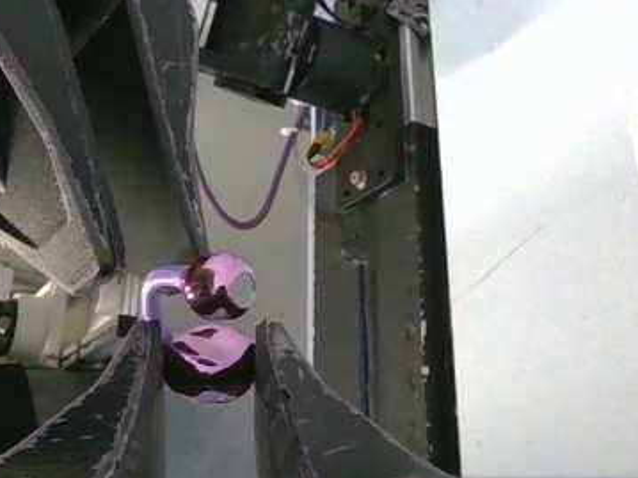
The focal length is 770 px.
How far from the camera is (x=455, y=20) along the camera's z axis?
53.3 centimetres

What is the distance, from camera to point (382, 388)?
0.508m

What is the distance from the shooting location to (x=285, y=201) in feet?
2.218

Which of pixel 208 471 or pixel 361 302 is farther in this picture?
pixel 208 471

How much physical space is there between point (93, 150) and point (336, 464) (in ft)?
0.280

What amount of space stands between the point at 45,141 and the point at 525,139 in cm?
36.4

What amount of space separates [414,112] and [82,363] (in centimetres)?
67.9

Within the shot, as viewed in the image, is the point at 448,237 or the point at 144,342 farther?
the point at 448,237

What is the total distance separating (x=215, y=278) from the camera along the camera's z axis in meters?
0.134

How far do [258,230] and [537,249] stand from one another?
324 millimetres

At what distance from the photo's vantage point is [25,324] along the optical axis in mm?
1102

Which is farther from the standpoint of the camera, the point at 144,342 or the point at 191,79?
the point at 191,79

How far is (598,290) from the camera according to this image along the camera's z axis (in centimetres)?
39.3

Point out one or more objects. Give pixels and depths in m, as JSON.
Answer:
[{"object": "translucent purple earbud", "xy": [207, 365], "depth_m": 0.121}, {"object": "frame rail", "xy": [416, 82], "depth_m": 0.556}]

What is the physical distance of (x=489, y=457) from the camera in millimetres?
426

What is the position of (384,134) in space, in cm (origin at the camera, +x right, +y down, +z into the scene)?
(4.5, -7.5, 55.6)

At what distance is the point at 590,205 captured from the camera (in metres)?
0.409

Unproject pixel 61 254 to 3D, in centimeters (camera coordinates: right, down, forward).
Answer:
(-4.6, 0.3, 13.3)
